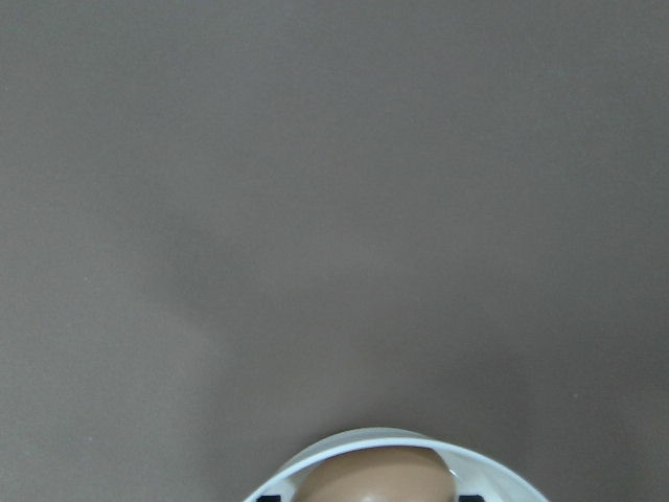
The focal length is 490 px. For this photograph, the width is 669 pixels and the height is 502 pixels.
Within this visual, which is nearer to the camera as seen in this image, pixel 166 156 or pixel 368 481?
pixel 368 481

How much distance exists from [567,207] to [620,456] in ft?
0.32

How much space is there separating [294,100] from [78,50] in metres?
0.08

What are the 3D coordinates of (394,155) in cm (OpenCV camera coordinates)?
(2.2, -3.6, 17.8)

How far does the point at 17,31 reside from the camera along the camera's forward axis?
6.57 inches

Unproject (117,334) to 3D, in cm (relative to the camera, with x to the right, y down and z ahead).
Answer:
(-7.6, 2.8, 17.1)

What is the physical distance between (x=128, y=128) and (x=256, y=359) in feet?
0.31

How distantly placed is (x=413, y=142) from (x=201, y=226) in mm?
83

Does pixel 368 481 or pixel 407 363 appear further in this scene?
pixel 407 363

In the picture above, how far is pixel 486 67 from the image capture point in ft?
0.59

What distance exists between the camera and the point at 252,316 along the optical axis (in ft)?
0.57

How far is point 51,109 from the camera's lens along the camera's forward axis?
16.8 centimetres

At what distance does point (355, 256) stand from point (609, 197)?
0.10m

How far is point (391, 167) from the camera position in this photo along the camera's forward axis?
0.18 metres

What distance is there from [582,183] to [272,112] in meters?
0.12

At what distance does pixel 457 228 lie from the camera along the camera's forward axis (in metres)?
0.18

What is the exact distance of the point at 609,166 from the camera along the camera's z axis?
0.18 m

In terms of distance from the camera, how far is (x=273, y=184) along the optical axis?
0.17m

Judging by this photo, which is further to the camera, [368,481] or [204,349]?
[204,349]

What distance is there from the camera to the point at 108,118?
170 mm

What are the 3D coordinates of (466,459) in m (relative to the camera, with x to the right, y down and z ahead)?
(0.044, 0.068, 0.162)
